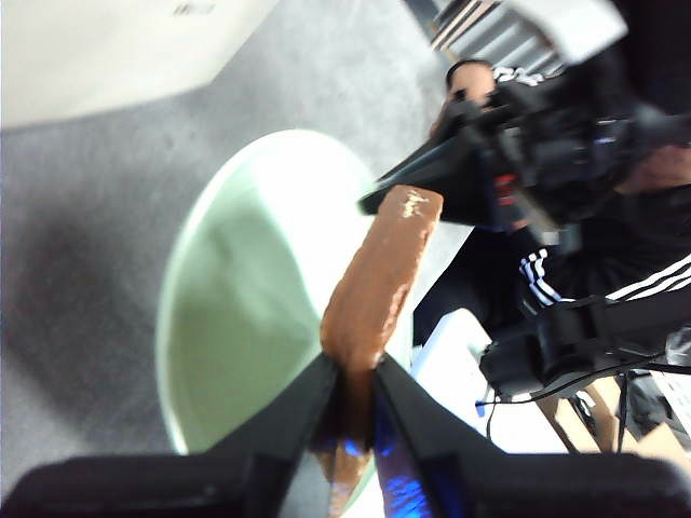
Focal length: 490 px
### Could you check which is nearer to the camera, the surface at column 333, row 101 or the surface at column 134, row 287?
the surface at column 134, row 287

### If you measured straight from the surface at column 327, row 330 to the surface at column 134, row 287 with a ruler, what would you get? No need to be exact.
244 millimetres

### Compare the depth of the surface at column 327, row 330 and the surface at column 668, row 343; which is closer to the camera?
the surface at column 327, row 330

